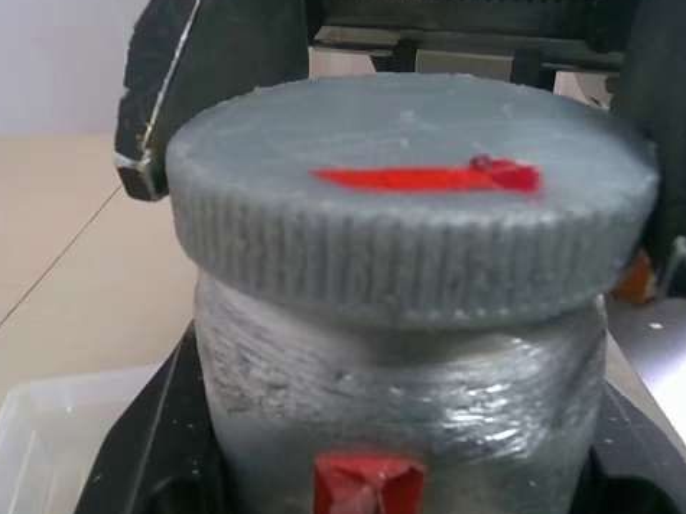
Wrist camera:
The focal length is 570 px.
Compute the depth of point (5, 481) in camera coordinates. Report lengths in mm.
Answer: 231
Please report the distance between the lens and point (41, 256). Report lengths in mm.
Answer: 444
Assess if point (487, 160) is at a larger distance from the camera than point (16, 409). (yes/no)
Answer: No.
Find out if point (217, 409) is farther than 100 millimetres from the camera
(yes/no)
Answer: No.
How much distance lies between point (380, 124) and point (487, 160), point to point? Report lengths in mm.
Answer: 12
